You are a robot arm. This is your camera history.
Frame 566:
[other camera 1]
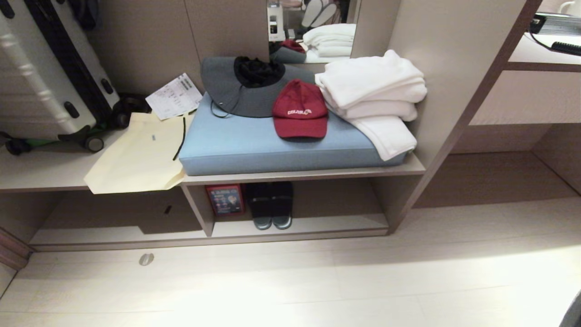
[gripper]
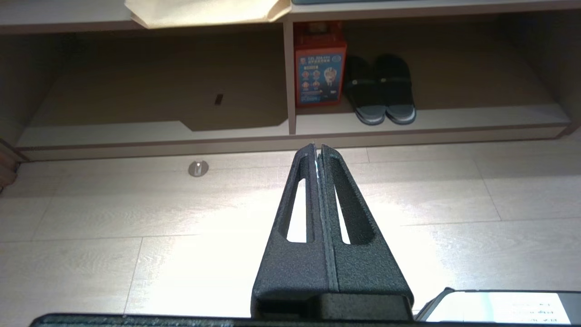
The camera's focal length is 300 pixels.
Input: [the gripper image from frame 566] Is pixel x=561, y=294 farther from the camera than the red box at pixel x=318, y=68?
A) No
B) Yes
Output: A) No
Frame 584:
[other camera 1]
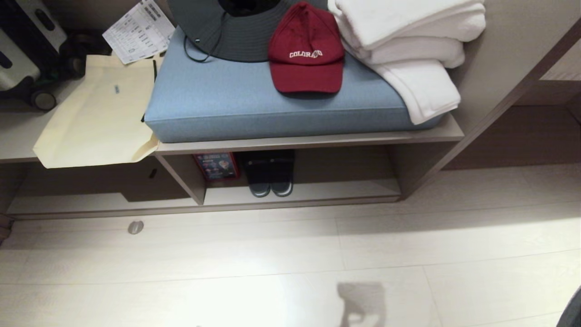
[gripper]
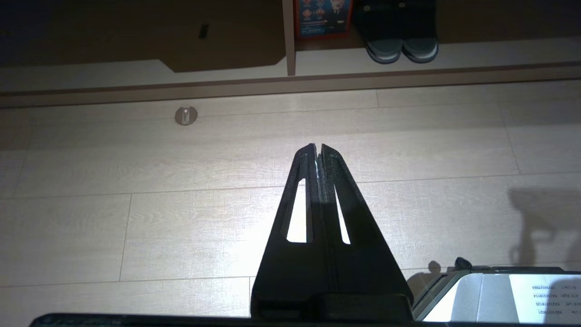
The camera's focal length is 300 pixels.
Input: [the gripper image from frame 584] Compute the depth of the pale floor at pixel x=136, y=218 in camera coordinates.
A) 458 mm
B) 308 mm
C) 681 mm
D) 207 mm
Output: C) 681 mm
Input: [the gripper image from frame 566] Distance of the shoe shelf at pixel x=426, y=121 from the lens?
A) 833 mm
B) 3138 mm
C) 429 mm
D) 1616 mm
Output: A) 833 mm
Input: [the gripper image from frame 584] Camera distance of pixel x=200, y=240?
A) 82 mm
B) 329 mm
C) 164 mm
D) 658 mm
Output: D) 658 mm
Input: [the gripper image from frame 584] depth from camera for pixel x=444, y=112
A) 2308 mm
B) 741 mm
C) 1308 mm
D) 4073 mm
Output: B) 741 mm
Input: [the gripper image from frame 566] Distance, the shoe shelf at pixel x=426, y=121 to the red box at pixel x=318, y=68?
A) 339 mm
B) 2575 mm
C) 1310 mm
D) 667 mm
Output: A) 339 mm
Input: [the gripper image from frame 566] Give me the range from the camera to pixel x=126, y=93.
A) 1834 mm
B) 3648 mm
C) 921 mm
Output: C) 921 mm
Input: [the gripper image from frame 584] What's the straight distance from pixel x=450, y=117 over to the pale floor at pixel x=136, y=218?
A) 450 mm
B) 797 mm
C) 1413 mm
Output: B) 797 mm
